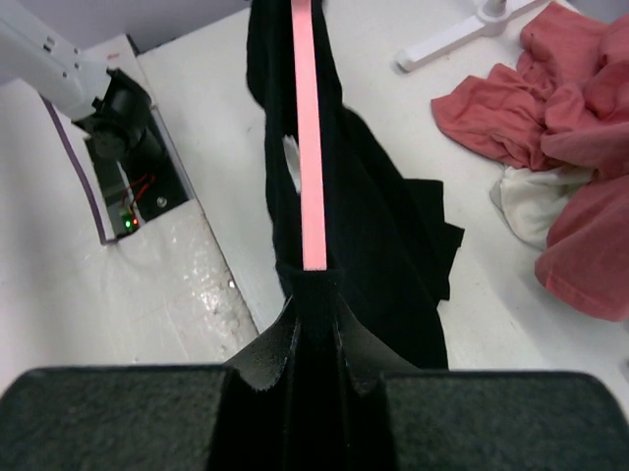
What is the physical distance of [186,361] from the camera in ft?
1.510

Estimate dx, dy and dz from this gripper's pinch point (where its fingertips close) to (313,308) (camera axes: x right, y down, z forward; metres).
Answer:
(-0.001, 0.002, -0.037)

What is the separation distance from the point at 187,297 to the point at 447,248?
1.125ft

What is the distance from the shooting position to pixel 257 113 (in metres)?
0.616

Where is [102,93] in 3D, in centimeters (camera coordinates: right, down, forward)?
(-25.3, -17.0, 44.0)

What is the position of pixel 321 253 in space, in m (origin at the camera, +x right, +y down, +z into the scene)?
(0.000, 0.004, 0.114)

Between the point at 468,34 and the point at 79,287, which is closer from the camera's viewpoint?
the point at 79,287

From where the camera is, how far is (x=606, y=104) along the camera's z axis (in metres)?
0.504

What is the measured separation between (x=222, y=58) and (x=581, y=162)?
573 mm

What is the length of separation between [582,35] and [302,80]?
0.697 m

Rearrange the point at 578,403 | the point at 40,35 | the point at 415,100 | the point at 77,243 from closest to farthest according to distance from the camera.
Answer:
the point at 578,403 < the point at 40,35 < the point at 77,243 < the point at 415,100

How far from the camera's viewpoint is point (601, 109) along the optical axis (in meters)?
0.509

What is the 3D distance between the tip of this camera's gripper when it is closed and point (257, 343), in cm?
5.8

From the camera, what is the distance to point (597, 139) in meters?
0.359

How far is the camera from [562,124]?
1.631 feet

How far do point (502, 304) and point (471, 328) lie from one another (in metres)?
0.050

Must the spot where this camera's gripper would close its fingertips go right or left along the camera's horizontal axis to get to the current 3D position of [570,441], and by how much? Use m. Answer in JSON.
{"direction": "right", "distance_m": 0.021}

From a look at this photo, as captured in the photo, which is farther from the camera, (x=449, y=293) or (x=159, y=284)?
(x=159, y=284)

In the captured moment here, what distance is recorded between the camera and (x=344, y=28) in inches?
26.50

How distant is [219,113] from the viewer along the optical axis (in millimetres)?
623

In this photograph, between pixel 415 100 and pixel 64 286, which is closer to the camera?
pixel 64 286

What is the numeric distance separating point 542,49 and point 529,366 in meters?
0.478

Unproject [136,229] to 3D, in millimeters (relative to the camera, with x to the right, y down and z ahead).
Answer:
(-264, -18, 546)

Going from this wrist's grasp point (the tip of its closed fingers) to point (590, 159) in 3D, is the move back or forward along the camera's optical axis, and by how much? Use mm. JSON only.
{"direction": "forward", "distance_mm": 225}

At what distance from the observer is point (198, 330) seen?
1.581 feet

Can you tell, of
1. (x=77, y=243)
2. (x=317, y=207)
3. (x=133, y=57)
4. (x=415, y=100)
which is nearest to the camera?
(x=317, y=207)

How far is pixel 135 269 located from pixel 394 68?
0.503 metres
